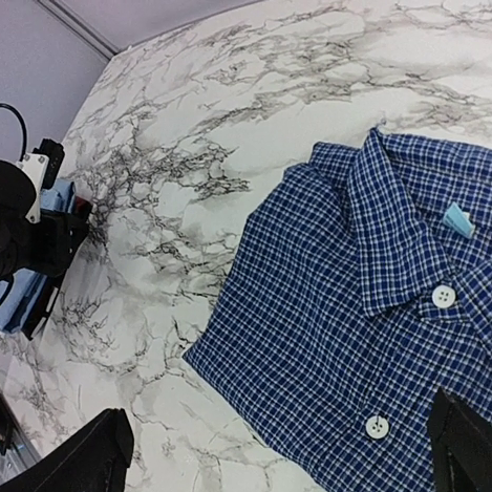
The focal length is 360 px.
In the photo, does the cloth near (11, 317) sit to the right or to the left of the fingertips?
Answer: Left.
In a straight line, is the navy check shirt near (327, 338) more than 70 mm from where the gripper's fingertips are? Return a boolean.
Answer: True
Looking at the cloth near (11, 317), would the navy check shirt near (327, 338) have to come closer to the camera or go farther from it to end up there?
Answer: Farther.
